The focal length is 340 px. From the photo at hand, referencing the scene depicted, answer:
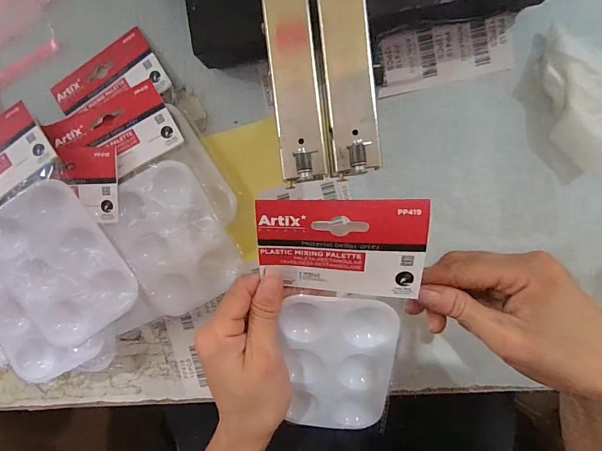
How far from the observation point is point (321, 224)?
207 mm

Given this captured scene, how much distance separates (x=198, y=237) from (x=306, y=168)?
0.144 meters

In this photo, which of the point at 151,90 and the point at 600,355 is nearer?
the point at 600,355

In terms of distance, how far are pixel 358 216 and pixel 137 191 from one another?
0.190m

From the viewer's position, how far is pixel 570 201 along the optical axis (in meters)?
0.304

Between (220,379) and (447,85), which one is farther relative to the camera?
(447,85)

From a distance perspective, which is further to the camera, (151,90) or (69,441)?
(69,441)

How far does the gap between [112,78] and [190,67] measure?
0.235 feet

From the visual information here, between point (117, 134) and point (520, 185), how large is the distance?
0.340 meters

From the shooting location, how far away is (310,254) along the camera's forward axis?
218 millimetres

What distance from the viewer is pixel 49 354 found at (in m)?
0.267

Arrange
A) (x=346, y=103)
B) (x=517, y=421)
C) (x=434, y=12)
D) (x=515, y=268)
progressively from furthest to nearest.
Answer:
(x=517, y=421)
(x=434, y=12)
(x=515, y=268)
(x=346, y=103)

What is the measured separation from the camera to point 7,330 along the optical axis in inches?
10.57

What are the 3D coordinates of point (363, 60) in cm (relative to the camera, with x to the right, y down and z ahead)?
(3.3, -8.8, 19.0)

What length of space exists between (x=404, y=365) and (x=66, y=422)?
18.76 inches

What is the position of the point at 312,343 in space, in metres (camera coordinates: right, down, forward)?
(0.007, 0.083, 0.245)

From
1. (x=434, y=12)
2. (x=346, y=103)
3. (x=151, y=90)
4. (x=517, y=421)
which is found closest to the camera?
(x=346, y=103)

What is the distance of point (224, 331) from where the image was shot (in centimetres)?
21.0

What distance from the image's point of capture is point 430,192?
30.8 cm

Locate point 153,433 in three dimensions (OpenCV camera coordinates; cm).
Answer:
(-23.9, 33.7, 53.3)

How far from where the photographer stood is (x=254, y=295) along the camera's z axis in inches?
8.89

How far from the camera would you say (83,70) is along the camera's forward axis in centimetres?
29.6
